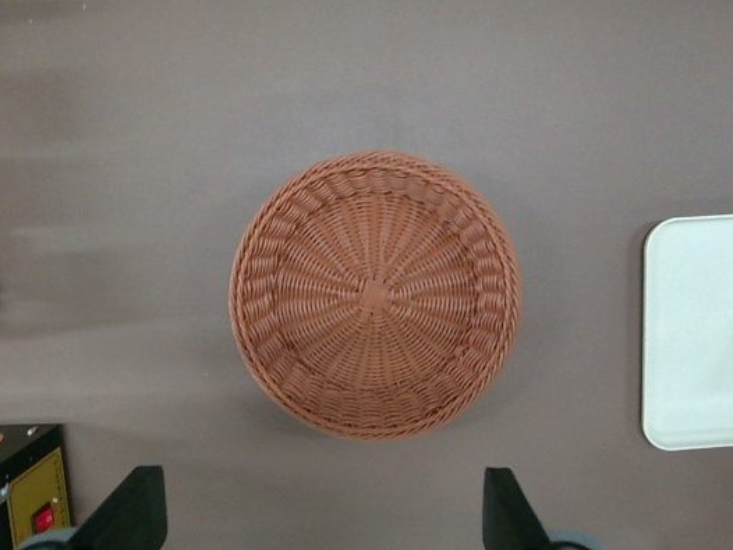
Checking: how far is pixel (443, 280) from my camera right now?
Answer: approximately 57.9 centimetres
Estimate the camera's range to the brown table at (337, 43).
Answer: approximately 57.0 centimetres
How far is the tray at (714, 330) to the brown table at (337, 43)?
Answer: approximately 51.7 centimetres
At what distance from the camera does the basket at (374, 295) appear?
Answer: approximately 58.0 centimetres
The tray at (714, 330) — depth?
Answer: approximately 59.8 centimetres
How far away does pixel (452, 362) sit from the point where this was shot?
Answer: approximately 57.9 centimetres
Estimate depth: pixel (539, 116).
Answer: approximately 57.7 centimetres
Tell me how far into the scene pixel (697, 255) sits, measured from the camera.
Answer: approximately 58.9 centimetres
